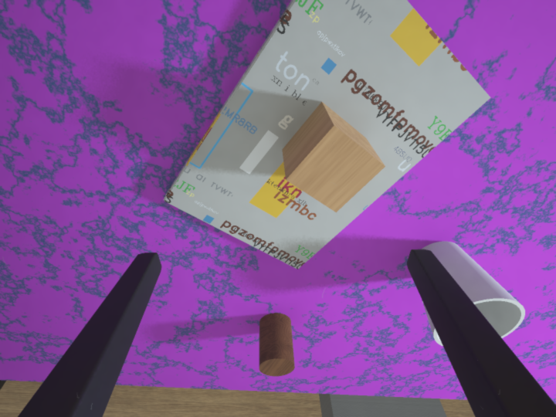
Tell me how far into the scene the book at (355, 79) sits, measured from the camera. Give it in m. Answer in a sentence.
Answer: In camera coordinates, the book at (355, 79) has a depth of 0.200 m.
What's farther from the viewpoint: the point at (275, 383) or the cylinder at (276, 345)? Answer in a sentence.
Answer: In terms of distance to the camera, between the point at (275, 383) and the cylinder at (276, 345) the larger belongs to the point at (275, 383).
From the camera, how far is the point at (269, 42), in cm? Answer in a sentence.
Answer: The camera sees the point at (269, 42) at a depth of 18.5 cm.
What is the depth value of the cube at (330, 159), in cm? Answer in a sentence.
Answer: From the lens, the cube at (330, 159) is about 18.4 cm away.
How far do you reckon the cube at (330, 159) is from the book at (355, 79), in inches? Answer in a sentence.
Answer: The actual distance between the cube at (330, 159) and the book at (355, 79) is close to 2.4 in.
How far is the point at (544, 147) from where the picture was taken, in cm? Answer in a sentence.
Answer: Along the camera's viewing axis, the point at (544, 147) is 25.0 cm out.
